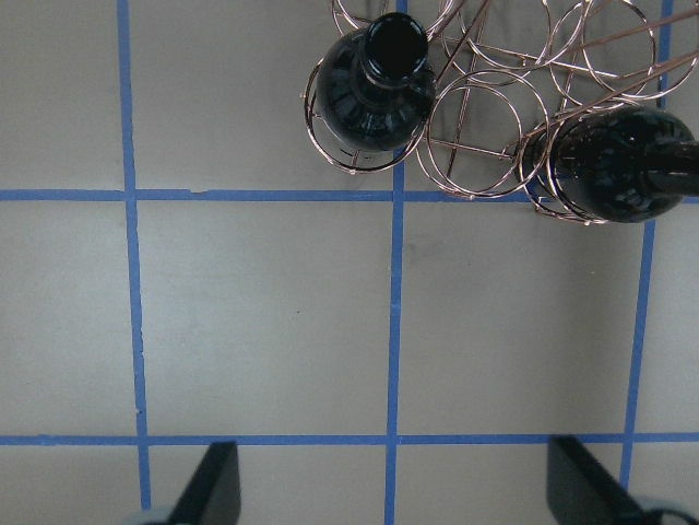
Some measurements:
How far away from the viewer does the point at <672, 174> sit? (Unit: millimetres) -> 262
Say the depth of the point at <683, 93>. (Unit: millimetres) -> 456
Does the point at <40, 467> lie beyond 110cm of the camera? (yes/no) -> No.
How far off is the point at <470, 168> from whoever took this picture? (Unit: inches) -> 18.2
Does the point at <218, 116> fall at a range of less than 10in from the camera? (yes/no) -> No.
